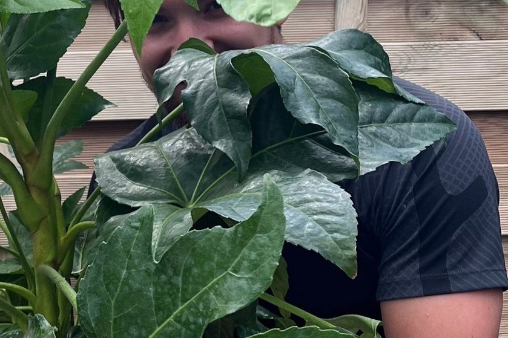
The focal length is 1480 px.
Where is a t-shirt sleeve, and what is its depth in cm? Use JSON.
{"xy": [436, 216], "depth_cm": 149.8}
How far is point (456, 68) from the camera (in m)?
1.982
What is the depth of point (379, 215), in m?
1.522
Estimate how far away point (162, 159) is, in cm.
129.2
